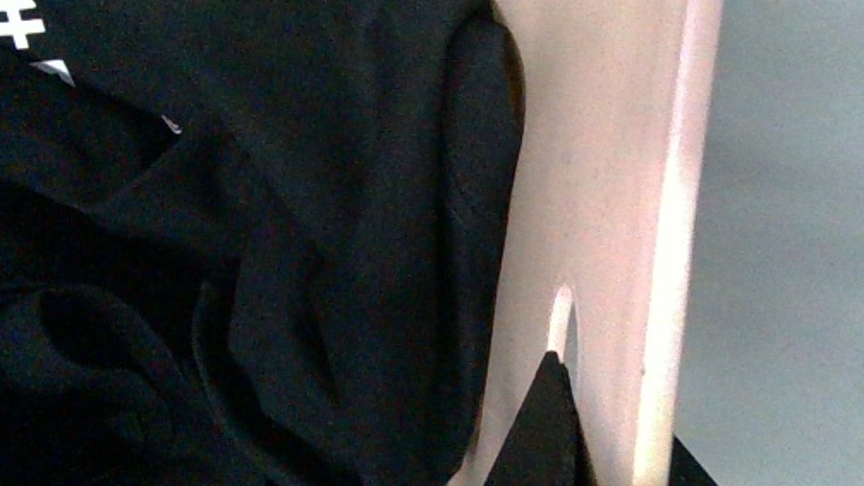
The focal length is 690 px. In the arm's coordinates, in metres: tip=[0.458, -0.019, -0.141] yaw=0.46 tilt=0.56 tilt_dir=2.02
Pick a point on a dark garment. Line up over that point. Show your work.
Dark garment: at (179, 282)
Spot straight below the gripper: (515, 283)
Offset right in the picture ~ -0.123 m
Offset up in the picture ~ 0.002 m
Picture right, in the arm's axes = (cos(yaw), sin(yaw)) = (cos(0.46), sin(0.46)) = (0.896, 0.444)
Picture up, in the arm's axes = (-sin(yaw), cos(yaw)) = (-0.444, 0.896)
Move = offset right * picture right + offset up * picture up = -0.123 * (0.896, 0.444) + 0.002 * (-0.444, 0.896) = (-0.111, -0.053) m
Target = tip + move = (0.458, -0.019) + (-0.111, -0.053) = (0.347, -0.072) m
Distance to move = sqrt((-0.111)**2 + (-0.053)**2) = 0.123 m
Lined up before moving (within 0.02 m)? 0.123 >= 0.02, so no
